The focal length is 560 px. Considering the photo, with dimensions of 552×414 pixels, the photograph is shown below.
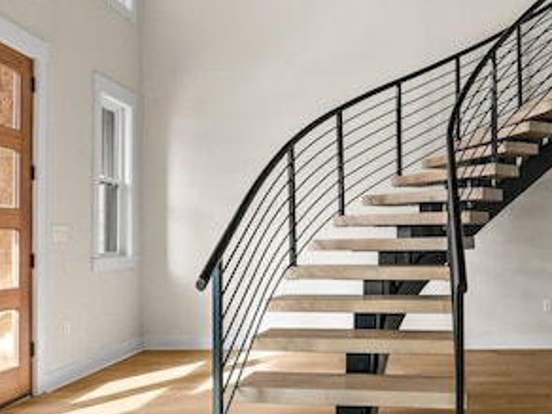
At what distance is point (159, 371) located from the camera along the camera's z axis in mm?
5201

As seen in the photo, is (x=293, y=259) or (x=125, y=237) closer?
(x=293, y=259)

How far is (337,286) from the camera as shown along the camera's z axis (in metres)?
5.92

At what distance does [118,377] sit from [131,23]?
11.5 ft

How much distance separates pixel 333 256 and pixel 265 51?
2263 millimetres

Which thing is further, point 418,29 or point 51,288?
point 418,29

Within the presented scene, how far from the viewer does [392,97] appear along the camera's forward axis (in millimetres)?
5656

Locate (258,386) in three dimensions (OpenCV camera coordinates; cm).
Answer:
(-8, 93, 295)

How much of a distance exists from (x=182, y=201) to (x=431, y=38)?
3.12 meters

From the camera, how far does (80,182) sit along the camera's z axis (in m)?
5.24

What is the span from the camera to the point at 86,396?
453 cm

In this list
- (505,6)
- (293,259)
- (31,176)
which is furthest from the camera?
(505,6)

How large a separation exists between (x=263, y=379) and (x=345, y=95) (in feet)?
11.9

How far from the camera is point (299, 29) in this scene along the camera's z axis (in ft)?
20.1

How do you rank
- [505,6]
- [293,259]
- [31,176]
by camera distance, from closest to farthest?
[293,259] → [31,176] → [505,6]

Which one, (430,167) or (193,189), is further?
(193,189)

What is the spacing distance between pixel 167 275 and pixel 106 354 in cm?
103

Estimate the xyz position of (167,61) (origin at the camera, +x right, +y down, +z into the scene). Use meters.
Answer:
(-1.05, -1.50, 6.42)

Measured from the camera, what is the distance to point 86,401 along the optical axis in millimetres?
4380

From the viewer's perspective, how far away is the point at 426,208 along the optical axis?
429 cm

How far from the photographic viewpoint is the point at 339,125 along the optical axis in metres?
4.31

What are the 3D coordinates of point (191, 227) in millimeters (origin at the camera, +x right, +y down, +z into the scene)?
(-816, 234, 6235)

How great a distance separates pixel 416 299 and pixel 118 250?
12.6 feet
